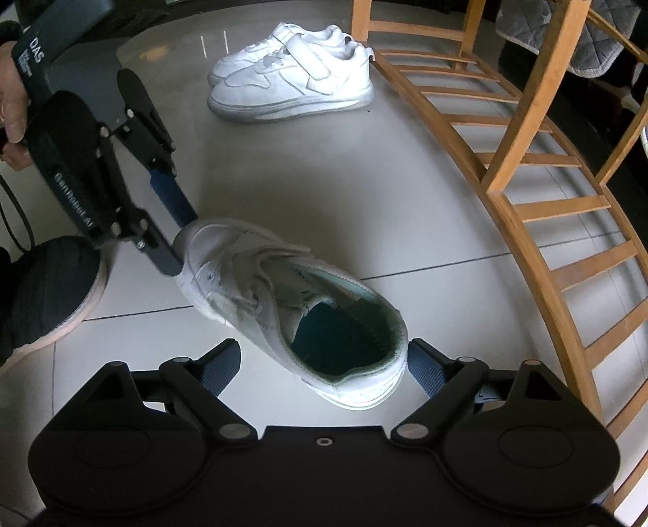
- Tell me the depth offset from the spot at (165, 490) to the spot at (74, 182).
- 65mm
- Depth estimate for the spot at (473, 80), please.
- 432mm
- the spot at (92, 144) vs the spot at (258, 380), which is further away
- The spot at (258, 380)
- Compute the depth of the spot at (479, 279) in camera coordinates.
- 228mm
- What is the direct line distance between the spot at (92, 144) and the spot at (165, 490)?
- 159mm
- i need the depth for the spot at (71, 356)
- 177mm
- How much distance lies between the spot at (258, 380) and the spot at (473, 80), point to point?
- 590mm
